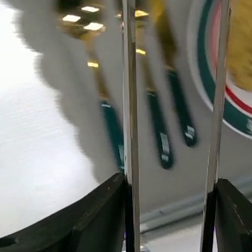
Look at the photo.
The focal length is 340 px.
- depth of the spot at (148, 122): 0.33 meters
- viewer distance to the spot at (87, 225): 0.09 meters
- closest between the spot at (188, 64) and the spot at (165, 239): The spot at (188, 64)
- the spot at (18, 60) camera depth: 0.33 meters
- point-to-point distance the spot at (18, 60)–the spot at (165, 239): 0.24 meters
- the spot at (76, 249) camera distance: 0.08 meters
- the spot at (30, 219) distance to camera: 0.37 meters
